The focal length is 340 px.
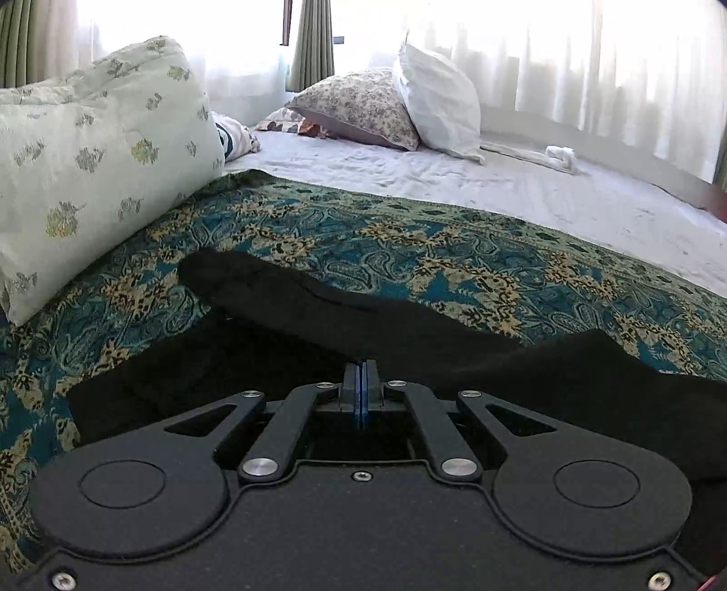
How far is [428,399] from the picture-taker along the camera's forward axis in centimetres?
9.2

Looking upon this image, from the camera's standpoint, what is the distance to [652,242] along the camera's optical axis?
50.0 centimetres

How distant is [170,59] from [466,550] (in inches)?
27.46

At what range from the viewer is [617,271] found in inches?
14.87

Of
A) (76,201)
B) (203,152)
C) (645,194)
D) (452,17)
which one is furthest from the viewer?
(452,17)

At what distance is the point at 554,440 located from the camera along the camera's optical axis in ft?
0.208

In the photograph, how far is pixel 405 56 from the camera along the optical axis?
75.5 centimetres

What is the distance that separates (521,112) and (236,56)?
4.144ft

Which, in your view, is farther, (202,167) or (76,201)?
(202,167)

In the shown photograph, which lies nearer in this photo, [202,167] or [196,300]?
[196,300]

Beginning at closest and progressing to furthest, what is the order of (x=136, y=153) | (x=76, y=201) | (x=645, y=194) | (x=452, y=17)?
(x=76, y=201), (x=136, y=153), (x=645, y=194), (x=452, y=17)

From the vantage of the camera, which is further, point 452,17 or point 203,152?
point 452,17

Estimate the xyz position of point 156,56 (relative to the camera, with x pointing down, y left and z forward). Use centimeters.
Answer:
(-40.8, 36.4, 41.4)

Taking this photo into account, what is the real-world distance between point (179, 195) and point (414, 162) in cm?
52.1

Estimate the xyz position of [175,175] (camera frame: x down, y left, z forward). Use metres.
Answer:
(-0.167, 0.278, 0.434)

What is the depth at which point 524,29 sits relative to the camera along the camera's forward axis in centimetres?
103.2

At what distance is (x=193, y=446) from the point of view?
6.2 cm

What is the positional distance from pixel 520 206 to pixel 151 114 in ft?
2.105

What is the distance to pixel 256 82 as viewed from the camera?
4.198 ft

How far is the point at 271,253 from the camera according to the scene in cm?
36.3

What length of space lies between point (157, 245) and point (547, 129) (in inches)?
59.80

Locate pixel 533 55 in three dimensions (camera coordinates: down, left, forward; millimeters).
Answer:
(-1009, -748, 1082)

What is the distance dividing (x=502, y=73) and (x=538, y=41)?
0.246 metres
